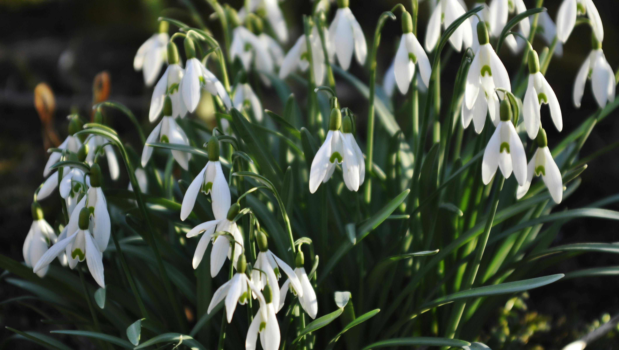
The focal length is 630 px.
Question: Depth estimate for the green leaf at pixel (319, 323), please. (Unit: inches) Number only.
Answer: 7.8

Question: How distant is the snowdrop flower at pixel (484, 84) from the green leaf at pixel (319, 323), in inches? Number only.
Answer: 3.5

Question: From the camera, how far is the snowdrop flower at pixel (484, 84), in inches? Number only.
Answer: 7.5

